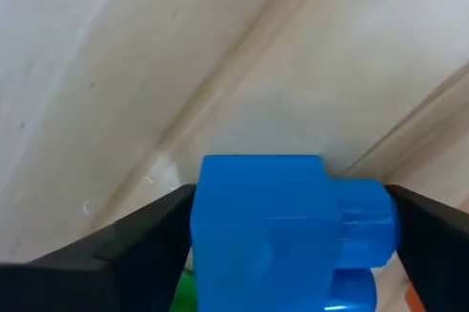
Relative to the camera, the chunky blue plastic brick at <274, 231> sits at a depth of 7.6 cm.
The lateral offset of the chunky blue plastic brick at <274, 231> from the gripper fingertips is 0.7 cm to the left.
